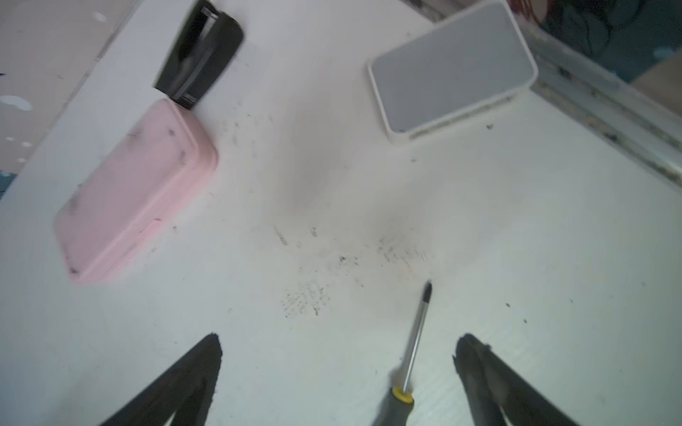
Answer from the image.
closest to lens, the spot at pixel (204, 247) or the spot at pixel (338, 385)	the spot at pixel (338, 385)
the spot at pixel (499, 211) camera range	0.174 m
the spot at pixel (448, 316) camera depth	0.176 m
